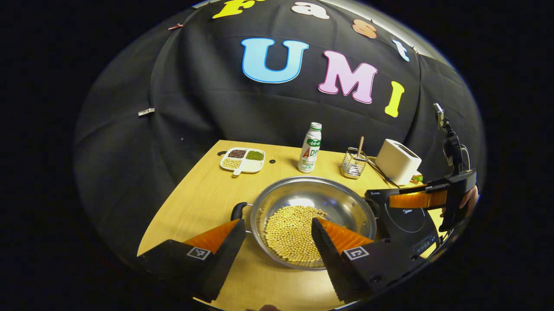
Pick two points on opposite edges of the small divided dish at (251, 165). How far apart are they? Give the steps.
Real size ≈ 16.7 cm
Opposite edges: (220, 161), (264, 161)
Apparent size = 264 - 220 = 44 px
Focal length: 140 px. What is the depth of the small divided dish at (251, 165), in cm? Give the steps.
Distance from the camera = focal length · real size / apparent size = 140 · 16.7 / 44 = 53.1 cm
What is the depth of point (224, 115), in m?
0.643
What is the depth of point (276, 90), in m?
0.616
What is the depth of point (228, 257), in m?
0.077
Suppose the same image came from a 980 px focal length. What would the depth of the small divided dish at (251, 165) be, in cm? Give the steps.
Distance from the camera = focal length · real size / apparent size = 980 · 16.7 / 44 = 372.0 cm
